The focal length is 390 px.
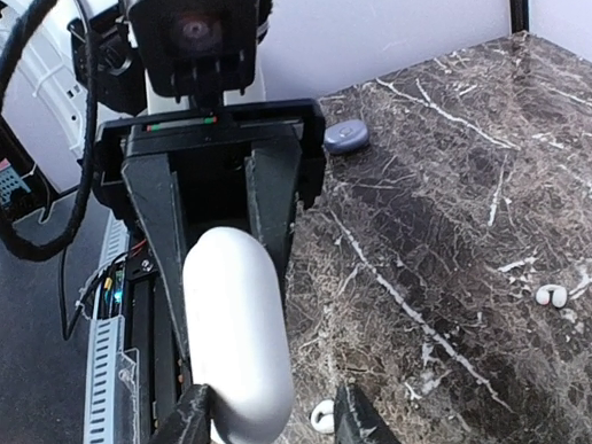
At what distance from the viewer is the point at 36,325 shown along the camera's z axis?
43.6 cm

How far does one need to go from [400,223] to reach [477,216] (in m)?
0.082

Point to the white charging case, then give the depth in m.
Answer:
(238, 328), 0.109 m

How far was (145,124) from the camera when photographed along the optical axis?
0.502 ft

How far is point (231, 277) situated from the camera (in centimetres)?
11.6

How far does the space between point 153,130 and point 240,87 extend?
47mm

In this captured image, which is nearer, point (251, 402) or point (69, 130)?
point (251, 402)

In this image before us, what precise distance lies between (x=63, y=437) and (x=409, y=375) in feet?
1.116

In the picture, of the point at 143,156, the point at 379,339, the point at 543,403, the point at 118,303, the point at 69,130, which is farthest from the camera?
the point at 118,303

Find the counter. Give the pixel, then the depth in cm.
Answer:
(466,191), 40.3 cm

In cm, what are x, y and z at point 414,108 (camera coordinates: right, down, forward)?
(17.3, -16.2, 53.7)

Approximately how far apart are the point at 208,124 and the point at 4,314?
1.787 ft

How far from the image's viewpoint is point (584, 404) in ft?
0.730

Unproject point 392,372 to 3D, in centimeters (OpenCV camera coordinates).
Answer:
(7.9, 12.1, 29.6)

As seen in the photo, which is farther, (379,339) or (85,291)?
(85,291)

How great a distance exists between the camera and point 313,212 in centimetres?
44.8

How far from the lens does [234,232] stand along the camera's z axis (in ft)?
0.414

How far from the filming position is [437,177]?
1.413 feet

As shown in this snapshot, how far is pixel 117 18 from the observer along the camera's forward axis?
22.5cm
